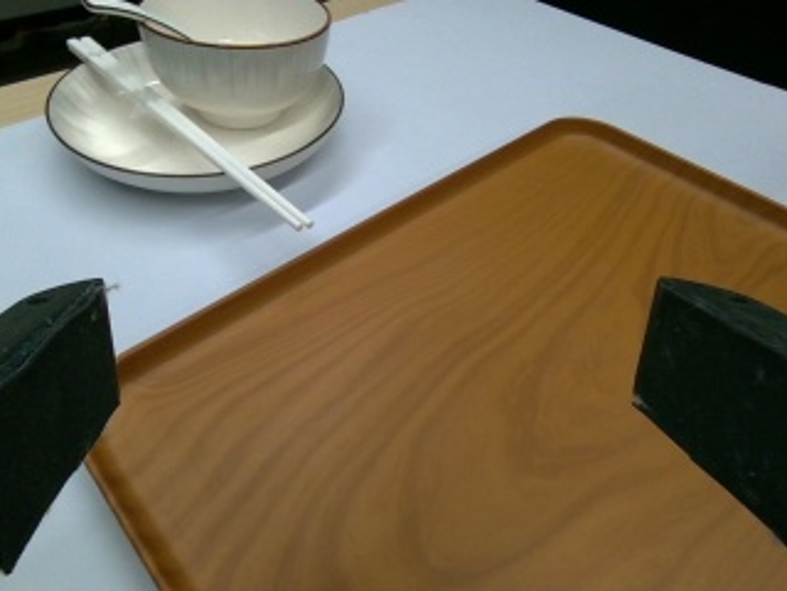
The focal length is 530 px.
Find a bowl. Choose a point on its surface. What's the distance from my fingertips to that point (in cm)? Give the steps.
Where the fingertips would meet: pixel (387, 326), depth ≈ 11.2 cm
Bowl: pixel (239, 70), depth ≈ 29.2 cm
Ahead = object depth - fingertip depth = 29.2 - 11.2 = 18.0 cm
Right of the fingertips ≈ -6.4 cm
Down from the fingertips ≈ -13.0 cm
Distance = √(ahead² + right² + down²) = √(18.0² + (-6.4)² + (-13.0)²) = 23.1 cm
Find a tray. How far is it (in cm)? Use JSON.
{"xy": [377, 434], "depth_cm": 21.1}
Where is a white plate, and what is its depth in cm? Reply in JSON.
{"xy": [124, 144], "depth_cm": 33.3}
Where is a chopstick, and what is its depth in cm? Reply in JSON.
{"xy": [119, 77], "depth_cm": 32.9}
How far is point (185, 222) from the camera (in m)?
0.293
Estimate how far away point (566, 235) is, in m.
0.302
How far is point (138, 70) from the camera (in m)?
0.371
